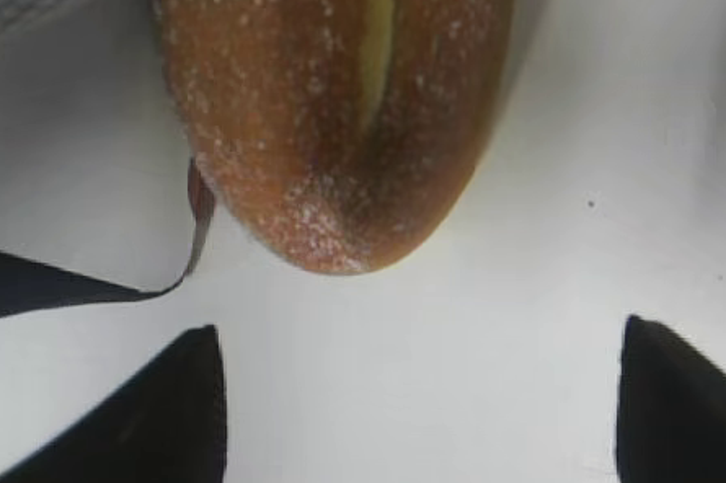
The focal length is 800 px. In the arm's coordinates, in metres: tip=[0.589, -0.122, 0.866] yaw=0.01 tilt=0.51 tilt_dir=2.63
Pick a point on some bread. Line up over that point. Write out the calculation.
Bread: pixel (343, 48)
Spot straight below the gripper: (547, 273)
Gap right in the image ≈ -0.019 m
Gap up in the image ≈ 0.050 m
Image right, in the arm's axes = (cos(yaw), sin(yaw)) = (cos(0.01), sin(0.01)) = (1.000, 0.010)
Image up, in the arm's axes = (-sin(yaw), cos(yaw)) = (-0.010, 1.000)
Move = gap right * image right + gap up * image up = -0.019 * (1.000, 0.010) + 0.050 * (-0.010, 1.000) = (-0.019, 0.050) m
Goal = tip + move = (0.589, -0.122) + (-0.019, 0.050) = (0.570, -0.072) m
Distance to move = sqrt((-0.019)^2 + 0.050^2) = 0.053 m
Lined up to begin with (within 0.02 m)? 0.053 >= 0.02, so no
